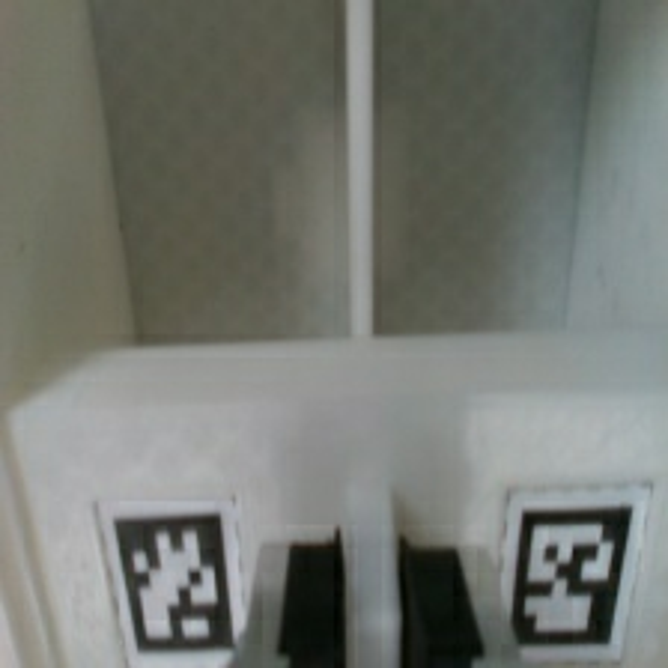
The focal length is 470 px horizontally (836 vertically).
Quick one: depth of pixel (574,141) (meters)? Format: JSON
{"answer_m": 0.123}
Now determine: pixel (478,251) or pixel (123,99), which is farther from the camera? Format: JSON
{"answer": "pixel (478,251)"}
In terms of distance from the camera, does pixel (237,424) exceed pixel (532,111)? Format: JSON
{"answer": false}
